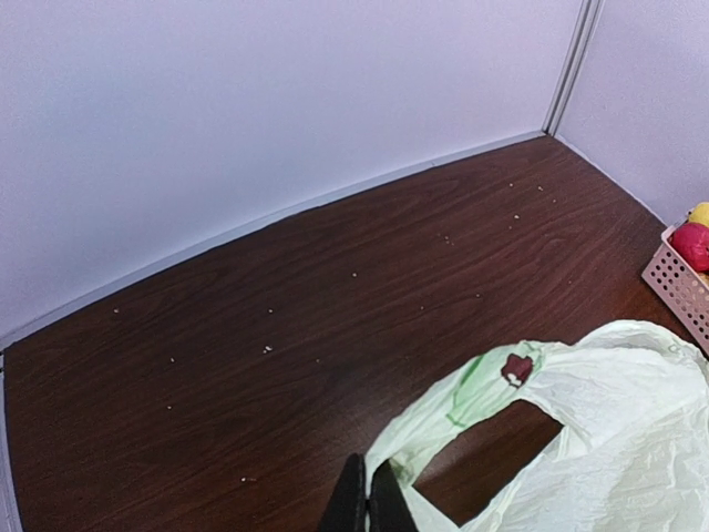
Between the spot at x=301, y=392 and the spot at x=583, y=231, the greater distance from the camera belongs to the spot at x=583, y=231.
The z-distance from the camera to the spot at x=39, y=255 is 34 cm.
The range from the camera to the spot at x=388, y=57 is 45 cm.
